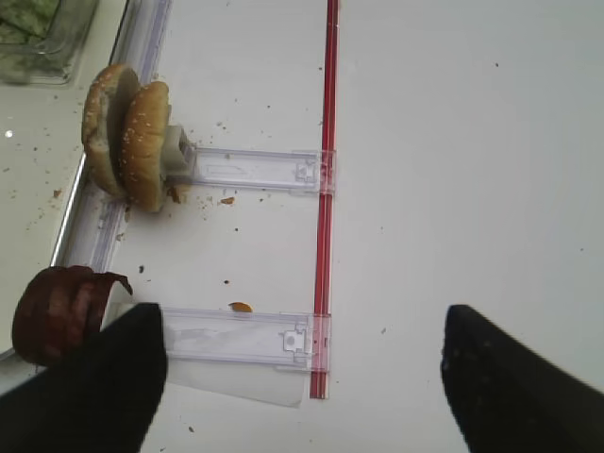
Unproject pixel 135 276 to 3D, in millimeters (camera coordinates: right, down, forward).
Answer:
(-122, 46, 335)

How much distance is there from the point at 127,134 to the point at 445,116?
26.1cm

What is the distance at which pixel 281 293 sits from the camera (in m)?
0.33

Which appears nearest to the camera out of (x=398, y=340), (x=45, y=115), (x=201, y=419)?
(x=201, y=419)

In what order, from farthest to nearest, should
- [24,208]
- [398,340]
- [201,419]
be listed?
[24,208] → [398,340] → [201,419]

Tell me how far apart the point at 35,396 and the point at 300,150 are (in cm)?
32.1

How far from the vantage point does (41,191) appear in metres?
0.36

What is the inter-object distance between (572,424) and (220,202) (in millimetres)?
315

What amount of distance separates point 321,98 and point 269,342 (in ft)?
0.70

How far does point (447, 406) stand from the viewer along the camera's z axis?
0.30 m

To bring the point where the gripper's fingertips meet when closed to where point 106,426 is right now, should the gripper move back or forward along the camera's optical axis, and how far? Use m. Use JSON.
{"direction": "back", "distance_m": 0.031}

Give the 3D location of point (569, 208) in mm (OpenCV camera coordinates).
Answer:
(209, -3, 367)

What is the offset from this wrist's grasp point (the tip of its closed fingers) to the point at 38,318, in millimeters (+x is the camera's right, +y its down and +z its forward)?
(-145, 25, 134)

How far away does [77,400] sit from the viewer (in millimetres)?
78

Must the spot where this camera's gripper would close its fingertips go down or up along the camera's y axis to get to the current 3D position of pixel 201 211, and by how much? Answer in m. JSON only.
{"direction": "up", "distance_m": 0.033}

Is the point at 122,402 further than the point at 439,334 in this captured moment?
No

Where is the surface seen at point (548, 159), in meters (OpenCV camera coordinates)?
(0.203, -0.044, 0.387)

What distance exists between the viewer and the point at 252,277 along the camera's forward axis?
1.102 feet

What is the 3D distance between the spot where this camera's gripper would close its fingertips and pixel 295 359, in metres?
0.20

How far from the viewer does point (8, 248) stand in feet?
1.12

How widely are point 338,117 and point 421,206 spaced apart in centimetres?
10.6

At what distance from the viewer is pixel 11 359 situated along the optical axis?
12.05 inches

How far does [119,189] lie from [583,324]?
1.105 ft

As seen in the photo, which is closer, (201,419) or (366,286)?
(201,419)

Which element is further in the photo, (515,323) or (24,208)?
(24,208)

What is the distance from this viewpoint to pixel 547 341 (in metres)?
0.32

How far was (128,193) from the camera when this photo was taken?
0.32m
